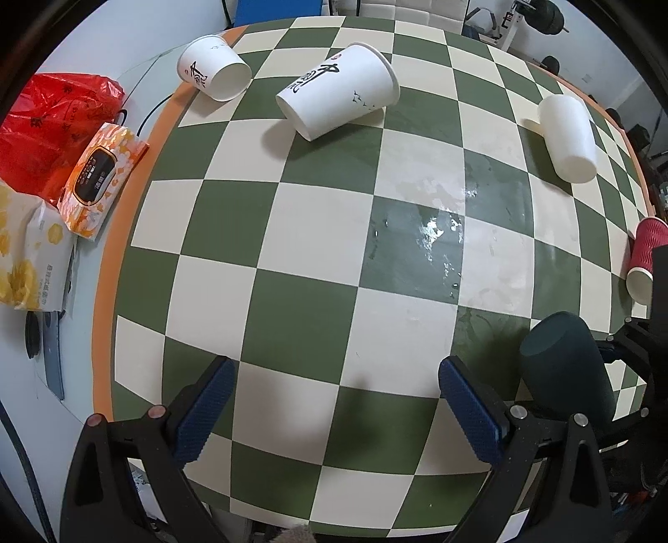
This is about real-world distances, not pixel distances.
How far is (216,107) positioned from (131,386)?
1.043 ft

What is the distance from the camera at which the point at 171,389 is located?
184 mm

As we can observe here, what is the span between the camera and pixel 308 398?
179 millimetres

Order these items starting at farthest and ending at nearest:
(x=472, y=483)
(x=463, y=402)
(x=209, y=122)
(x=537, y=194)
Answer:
(x=209, y=122) → (x=537, y=194) → (x=472, y=483) → (x=463, y=402)

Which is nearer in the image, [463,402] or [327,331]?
[463,402]

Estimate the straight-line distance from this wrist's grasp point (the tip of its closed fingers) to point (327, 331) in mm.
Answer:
54

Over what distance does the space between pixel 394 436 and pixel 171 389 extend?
19.6 cm

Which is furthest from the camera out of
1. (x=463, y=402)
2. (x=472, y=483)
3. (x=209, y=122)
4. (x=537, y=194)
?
(x=209, y=122)

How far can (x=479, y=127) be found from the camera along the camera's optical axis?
0.20 m

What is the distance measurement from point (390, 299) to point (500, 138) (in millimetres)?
213

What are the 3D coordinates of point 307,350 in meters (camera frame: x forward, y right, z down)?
(0.183, -0.021, 0.049)

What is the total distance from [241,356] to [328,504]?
155 millimetres

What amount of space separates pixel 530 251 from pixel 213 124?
1.127 ft

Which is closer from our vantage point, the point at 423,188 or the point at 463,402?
the point at 463,402

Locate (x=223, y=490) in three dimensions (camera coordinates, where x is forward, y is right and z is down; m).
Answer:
(0.169, -0.108, 0.199)

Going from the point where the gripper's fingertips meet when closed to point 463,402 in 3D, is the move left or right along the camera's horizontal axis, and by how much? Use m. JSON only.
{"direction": "right", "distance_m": 0.050}

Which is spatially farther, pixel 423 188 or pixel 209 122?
pixel 209 122

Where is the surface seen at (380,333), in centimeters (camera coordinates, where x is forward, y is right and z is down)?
(18.3, 3.3, 3.6)

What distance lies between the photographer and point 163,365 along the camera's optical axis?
18.7cm

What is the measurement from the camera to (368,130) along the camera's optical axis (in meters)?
0.20

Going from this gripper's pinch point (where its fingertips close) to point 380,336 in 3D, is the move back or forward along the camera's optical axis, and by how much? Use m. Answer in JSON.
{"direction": "forward", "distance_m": 0.052}

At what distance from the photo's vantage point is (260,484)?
17.0cm

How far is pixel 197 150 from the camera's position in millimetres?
212

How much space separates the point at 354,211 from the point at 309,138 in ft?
0.24

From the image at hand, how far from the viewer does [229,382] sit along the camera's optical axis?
0.10 m

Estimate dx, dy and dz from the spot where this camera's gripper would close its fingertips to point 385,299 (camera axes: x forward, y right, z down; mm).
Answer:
(55, 36, -23)

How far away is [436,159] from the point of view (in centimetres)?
19.8
